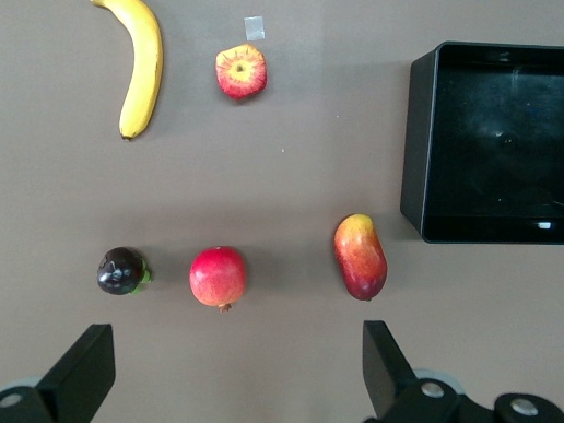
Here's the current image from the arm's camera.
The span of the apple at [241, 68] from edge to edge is 6 cm.
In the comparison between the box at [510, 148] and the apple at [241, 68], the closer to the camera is the apple.
